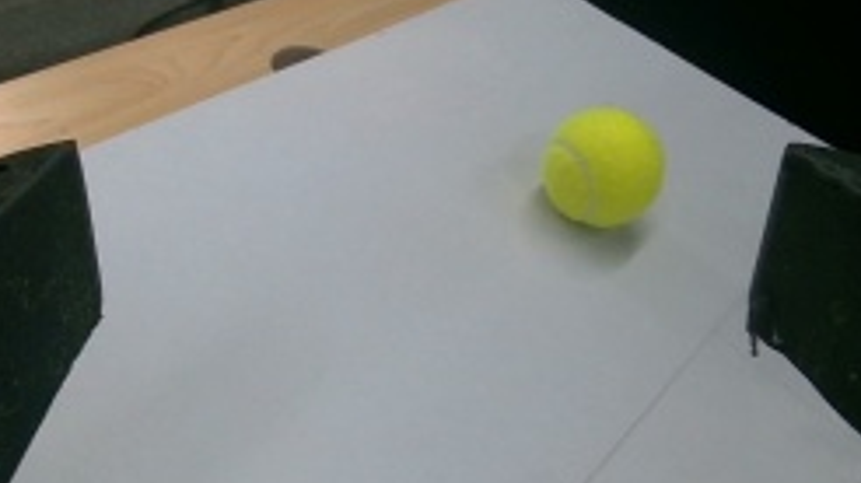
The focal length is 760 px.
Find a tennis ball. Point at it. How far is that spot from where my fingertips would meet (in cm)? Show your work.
Where the fingertips would meet: pixel (410, 212), depth ≈ 10.8 cm
Tennis ball: pixel (607, 155), depth ≈ 40.2 cm
Ahead = object depth - fingertip depth = 40.2 - 10.8 = 29.4 cm
Right of the fingertips ≈ 11.7 cm
Down from the fingertips ≈ -4.3 cm
Straight-line distance = √(ahead² + right² + down²) = √(29.4² + 11.7² + (-4.3)²) = 31.9 cm
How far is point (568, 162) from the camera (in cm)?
41.2
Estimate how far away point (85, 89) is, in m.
0.478
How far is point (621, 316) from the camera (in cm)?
40.1
